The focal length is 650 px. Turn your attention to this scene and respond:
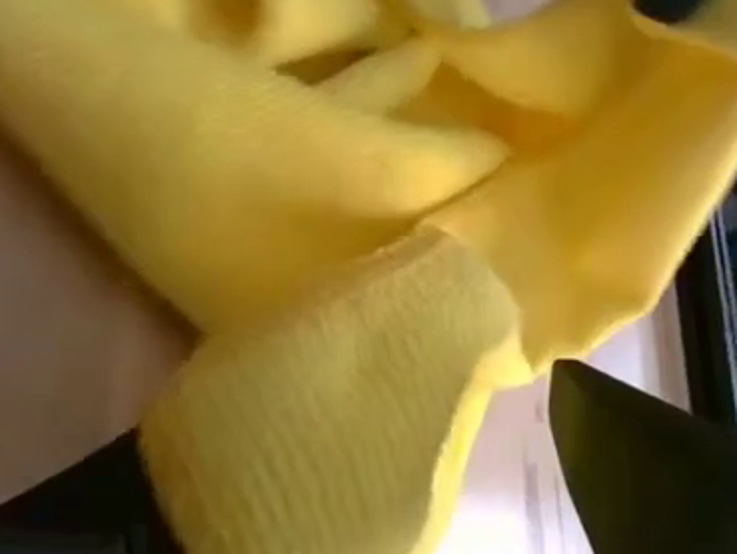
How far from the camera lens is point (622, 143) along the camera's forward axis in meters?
0.155

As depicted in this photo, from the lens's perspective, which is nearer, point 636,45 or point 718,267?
point 636,45

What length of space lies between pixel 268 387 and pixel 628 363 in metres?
0.237

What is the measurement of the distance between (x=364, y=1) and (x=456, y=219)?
5.8 cm

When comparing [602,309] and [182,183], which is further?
[602,309]

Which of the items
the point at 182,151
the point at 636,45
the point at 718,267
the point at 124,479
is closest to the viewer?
the point at 124,479

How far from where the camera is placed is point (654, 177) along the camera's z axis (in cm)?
15.3

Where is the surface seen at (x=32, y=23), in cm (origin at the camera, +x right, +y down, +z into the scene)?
(-5.3, -4.0, 10.0)

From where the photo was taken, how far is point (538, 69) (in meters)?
0.156

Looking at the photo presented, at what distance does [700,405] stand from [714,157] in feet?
0.668

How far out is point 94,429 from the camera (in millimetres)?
114

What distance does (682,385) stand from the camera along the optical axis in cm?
31.6

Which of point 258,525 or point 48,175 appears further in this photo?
point 48,175

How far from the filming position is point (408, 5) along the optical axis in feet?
0.527

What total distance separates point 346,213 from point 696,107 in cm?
8.3

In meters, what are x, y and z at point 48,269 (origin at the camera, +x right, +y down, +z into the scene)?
(-0.058, -0.001, 0.114)

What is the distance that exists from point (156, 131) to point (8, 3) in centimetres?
2.9

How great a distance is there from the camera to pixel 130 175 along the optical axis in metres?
0.111

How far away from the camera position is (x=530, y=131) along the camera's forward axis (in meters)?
0.162

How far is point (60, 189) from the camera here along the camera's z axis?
11.5cm

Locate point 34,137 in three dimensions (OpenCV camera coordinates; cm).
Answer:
(-5.6, -2.3, 10.6)

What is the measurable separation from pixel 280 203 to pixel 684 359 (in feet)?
0.884

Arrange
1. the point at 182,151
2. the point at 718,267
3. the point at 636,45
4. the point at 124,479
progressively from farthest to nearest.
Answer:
the point at 718,267 > the point at 636,45 > the point at 182,151 > the point at 124,479
